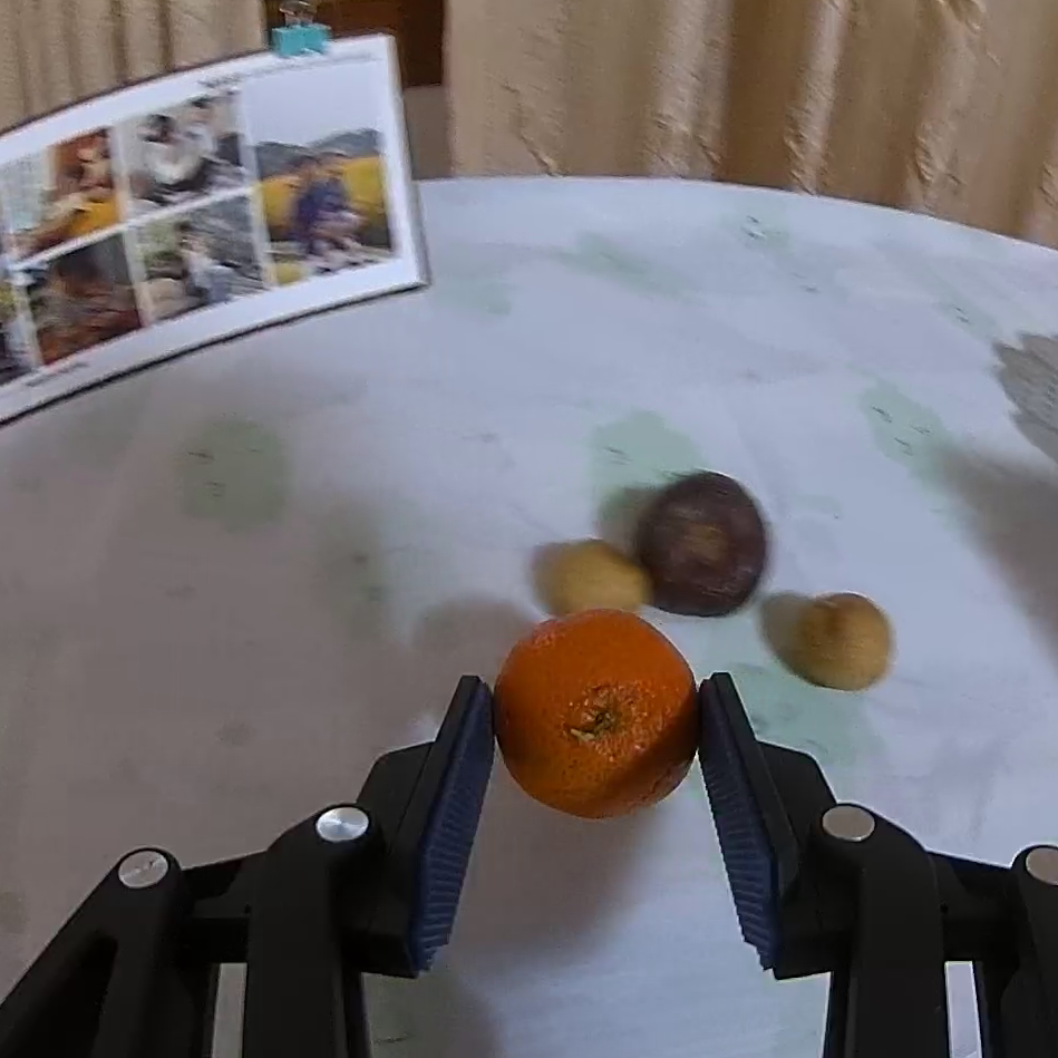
Input: If this shot were printed on clear film and looked at from the back, would the orange near (599, 726) appear on the right or left of the photo collage card near (177, 212)?
Output: left
Input: Making a collage where they overlap and the real depth order is kept, which of the orange near (599, 726) or the photo collage card near (177, 212) goes behind?
Output: the photo collage card
Input: If I put my fingers on the left side of the photo collage card near (177, 212), from the camera's view, are they between the photo collage card near (177, 212) and the orange near (599, 726)?
Output: no
Input: If the dark purple fruit near (704, 544) were pushed sideways toward the image's nearest edge, would it go left or right?
Output: right
Input: To set a cup down right next to the dark purple fruit near (704, 544), which side of the image should it go on, left or right?
Output: right
Input: If a sensor reports each object's distance from the lens in meters, which reading would be higher, the orange near (599, 726) or the photo collage card near (177, 212)?
Output: the photo collage card
